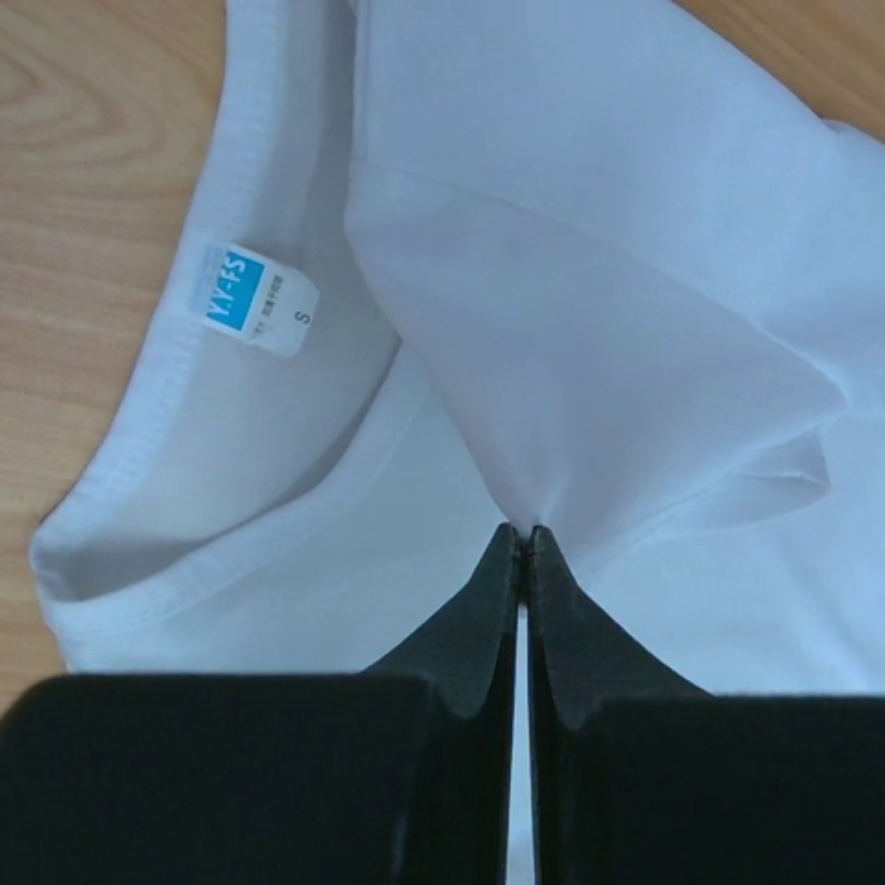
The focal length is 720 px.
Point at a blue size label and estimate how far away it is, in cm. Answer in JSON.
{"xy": [235, 286], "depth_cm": 19.7}
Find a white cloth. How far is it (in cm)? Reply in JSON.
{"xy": [793, 395], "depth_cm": 25.5}
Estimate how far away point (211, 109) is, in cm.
18.1
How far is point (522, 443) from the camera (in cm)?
19.3
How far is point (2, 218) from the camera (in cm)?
17.4
